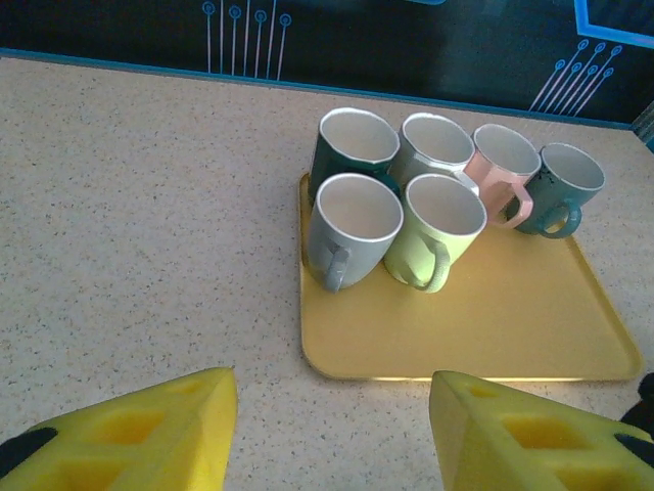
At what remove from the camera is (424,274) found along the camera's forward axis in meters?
0.402

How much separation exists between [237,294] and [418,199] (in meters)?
0.201

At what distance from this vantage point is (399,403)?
1.181 feet

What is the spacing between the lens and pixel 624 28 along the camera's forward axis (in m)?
0.674

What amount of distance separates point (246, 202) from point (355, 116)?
0.158 metres

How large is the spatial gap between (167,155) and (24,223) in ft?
0.545

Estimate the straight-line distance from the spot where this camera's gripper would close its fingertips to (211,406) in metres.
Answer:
0.029

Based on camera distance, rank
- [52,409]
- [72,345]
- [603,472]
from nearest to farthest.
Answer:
[603,472], [52,409], [72,345]

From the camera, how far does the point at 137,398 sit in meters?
0.073

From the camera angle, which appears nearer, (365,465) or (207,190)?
(365,465)

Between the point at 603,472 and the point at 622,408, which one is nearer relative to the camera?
the point at 603,472

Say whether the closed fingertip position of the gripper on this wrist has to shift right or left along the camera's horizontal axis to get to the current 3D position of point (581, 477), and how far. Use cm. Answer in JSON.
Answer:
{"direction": "right", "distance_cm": 3.6}

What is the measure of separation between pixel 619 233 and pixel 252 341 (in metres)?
0.559

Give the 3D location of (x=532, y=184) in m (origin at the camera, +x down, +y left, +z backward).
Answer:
(-0.073, -0.249, -0.479)

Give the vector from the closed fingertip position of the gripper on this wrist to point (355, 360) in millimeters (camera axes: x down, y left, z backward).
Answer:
(74, -25, -280)

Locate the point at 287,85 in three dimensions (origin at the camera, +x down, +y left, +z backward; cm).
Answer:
(-26.2, 6.5, -65.2)

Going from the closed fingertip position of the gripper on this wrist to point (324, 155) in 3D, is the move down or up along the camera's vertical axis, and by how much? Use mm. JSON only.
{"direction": "up", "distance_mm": 122}

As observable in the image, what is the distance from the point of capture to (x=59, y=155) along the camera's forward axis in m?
0.451

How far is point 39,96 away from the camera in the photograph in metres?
0.503

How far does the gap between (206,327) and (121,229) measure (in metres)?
0.144

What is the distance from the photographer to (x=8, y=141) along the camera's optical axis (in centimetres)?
44.7

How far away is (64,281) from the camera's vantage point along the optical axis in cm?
36.2

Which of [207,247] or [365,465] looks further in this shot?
[207,247]

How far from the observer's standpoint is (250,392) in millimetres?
338

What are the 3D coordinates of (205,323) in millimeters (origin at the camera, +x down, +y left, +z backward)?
(73, 112, -367)

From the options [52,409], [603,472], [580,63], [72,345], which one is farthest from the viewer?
[580,63]

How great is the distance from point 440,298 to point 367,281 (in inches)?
3.33
